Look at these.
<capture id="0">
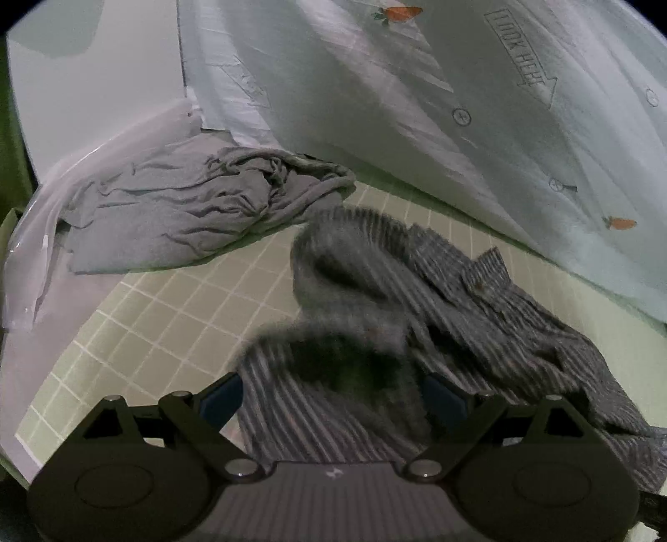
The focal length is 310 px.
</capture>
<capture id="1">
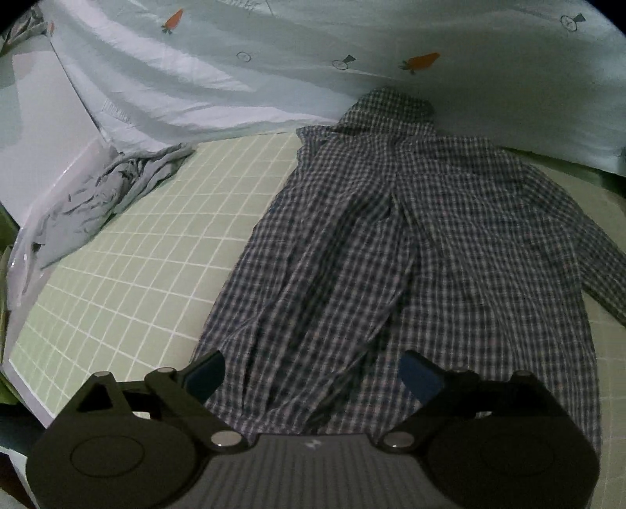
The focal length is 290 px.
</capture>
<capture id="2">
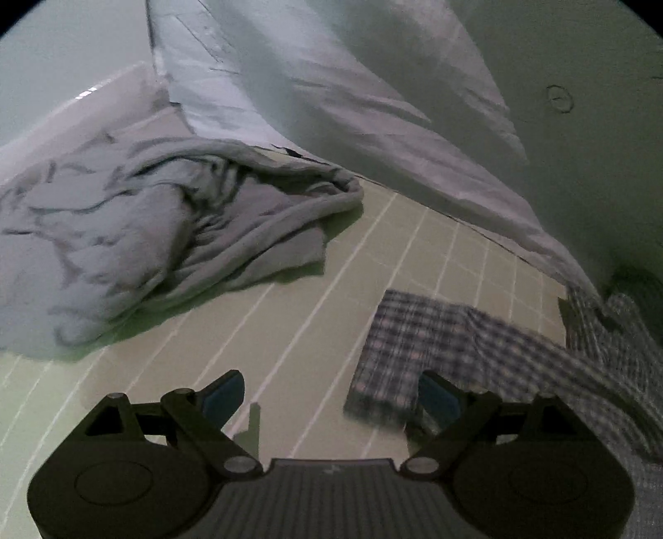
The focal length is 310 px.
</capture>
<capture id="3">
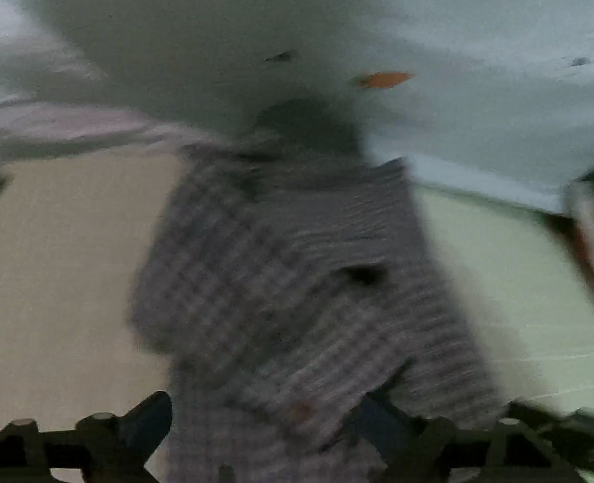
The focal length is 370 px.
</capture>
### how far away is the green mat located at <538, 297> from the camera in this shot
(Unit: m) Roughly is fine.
0.42 m

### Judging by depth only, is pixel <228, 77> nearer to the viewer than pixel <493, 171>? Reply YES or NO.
YES

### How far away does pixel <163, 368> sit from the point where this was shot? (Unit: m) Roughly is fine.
0.24 m

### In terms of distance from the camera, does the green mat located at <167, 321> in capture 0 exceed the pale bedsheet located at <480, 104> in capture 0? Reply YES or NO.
NO

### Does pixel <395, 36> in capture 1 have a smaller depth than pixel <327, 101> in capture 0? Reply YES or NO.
YES

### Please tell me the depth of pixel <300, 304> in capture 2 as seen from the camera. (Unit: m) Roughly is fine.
0.23 m

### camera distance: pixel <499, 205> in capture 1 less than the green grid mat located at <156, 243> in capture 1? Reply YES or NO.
YES

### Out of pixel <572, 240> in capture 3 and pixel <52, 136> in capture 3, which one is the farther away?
pixel <572, 240> in capture 3

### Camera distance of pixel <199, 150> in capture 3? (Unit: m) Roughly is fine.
0.45 m

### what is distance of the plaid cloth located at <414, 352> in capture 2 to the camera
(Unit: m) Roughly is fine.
0.19 m

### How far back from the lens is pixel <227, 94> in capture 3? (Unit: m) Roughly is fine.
0.44 m

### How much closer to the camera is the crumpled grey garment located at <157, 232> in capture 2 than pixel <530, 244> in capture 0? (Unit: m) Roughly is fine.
0.29 m

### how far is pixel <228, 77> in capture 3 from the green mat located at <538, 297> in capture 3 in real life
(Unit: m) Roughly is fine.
0.50 m

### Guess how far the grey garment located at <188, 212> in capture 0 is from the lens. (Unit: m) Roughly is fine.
0.36 m

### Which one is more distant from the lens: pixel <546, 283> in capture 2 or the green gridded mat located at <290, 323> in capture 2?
pixel <546, 283> in capture 2

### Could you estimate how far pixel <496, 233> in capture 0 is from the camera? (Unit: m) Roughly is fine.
0.49 m

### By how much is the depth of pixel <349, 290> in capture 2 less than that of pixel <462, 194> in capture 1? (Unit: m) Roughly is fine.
0.11 m

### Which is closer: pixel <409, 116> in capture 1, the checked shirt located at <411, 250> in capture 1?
the checked shirt located at <411, 250> in capture 1

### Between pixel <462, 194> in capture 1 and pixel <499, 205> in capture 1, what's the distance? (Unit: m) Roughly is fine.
0.05 m

